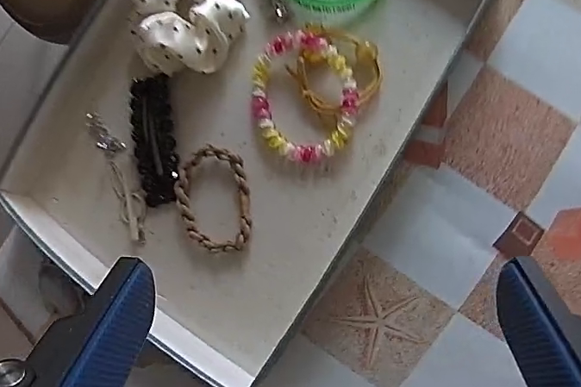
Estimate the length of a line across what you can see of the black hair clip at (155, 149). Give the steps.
Real size ≈ 8.0 cm
Opposite edges: (146, 77), (162, 204)
Size in the image = √((162 − 146)² + (204 − 77)²) = 128 px
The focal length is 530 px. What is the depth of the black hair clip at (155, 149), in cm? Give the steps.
Distance from the camera = focal length × real size / size in the image = 530 × 8.0 / 128 = 33.1 cm
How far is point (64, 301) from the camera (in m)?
0.31
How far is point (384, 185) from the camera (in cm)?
28.1
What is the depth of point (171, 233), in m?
0.31
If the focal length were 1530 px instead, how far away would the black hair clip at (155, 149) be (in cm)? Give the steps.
Distance from the camera = focal length × real size / size in the image = 1530 × 8.0 / 128 = 95.6 cm
